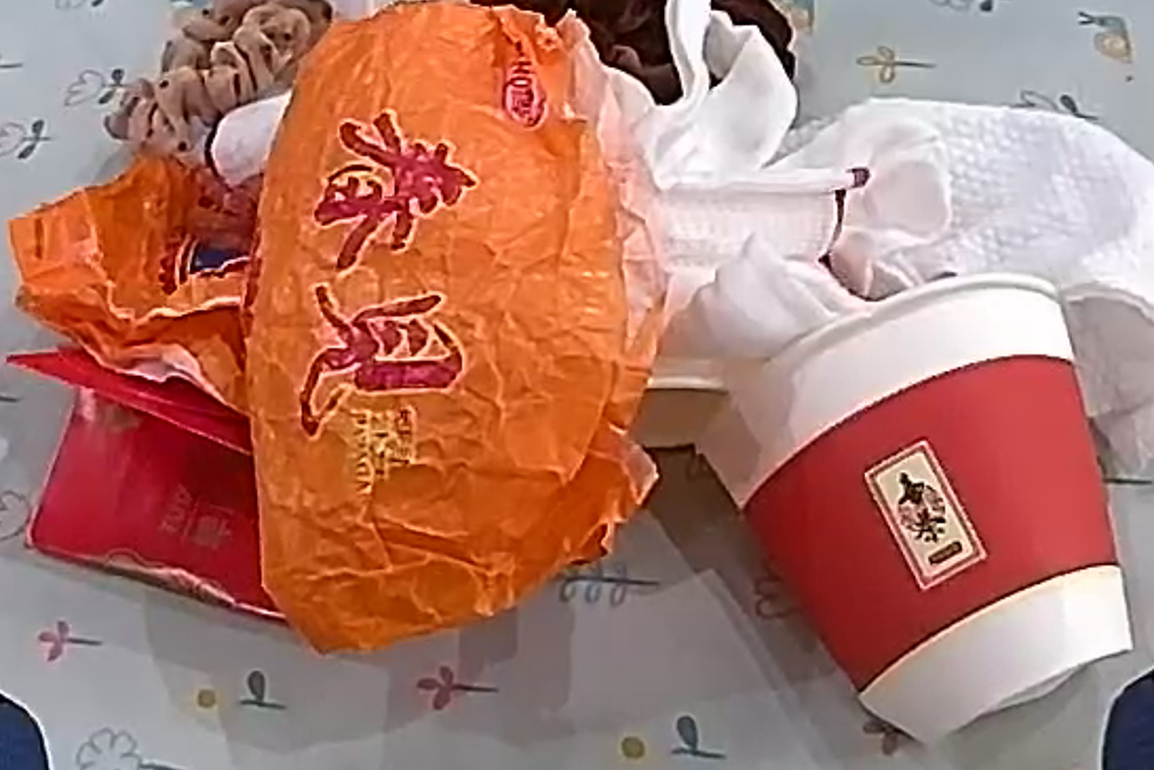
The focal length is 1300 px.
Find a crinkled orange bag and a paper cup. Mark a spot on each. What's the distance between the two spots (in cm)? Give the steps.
Crinkled orange bag: pixel (460, 283), depth ≈ 24.9 cm
Paper cup: pixel (906, 465), depth ≈ 25.3 cm
Offset across the image ≈ 9.5 cm
Depth offset = 25.3 − 24.9 = 0.4 cm
Total distance = √(offset across the image² + depth offset²) = √(9.5² + 0.4²) = 9.5 cm
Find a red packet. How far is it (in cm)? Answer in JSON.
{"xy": [157, 473], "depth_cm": 30.2}
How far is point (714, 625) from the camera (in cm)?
27.8
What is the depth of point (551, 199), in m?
0.26
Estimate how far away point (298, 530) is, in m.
0.25
